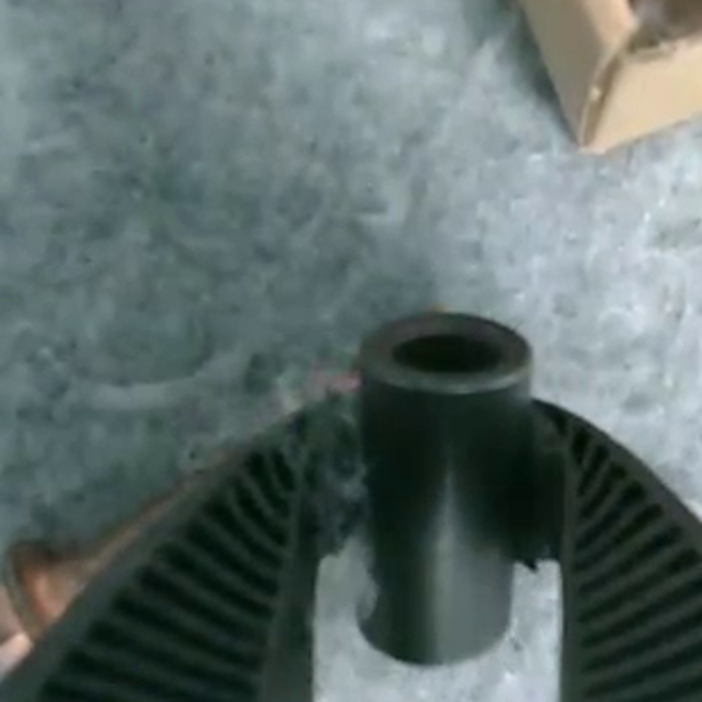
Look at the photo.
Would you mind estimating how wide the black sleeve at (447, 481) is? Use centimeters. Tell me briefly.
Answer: Probably around 2.1 centimeters.
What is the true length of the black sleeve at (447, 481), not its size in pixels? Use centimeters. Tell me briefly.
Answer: Approximately 3.9 centimeters.
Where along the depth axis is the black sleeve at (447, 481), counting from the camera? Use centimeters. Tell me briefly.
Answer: About 10.8 centimeters from the camera.
